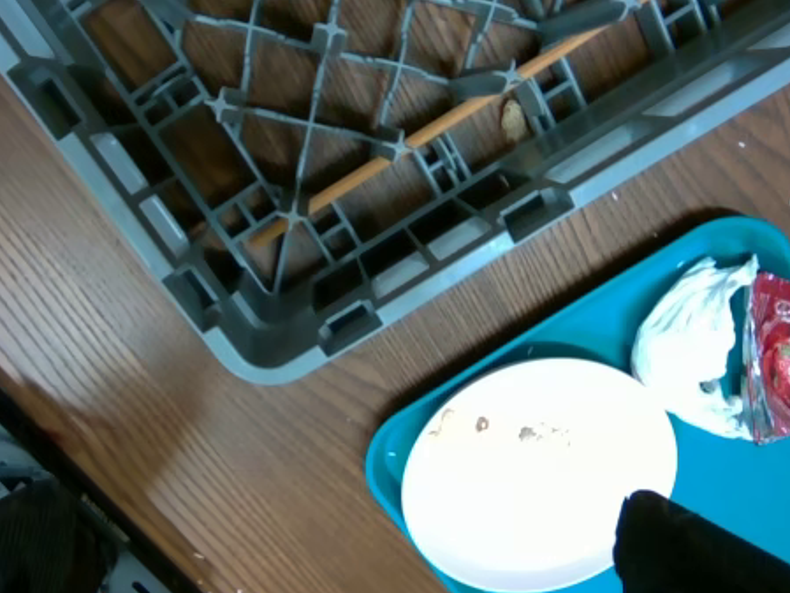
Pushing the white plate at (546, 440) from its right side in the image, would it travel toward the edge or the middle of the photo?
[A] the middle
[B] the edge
A
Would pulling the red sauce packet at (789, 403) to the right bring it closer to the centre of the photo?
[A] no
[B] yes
A
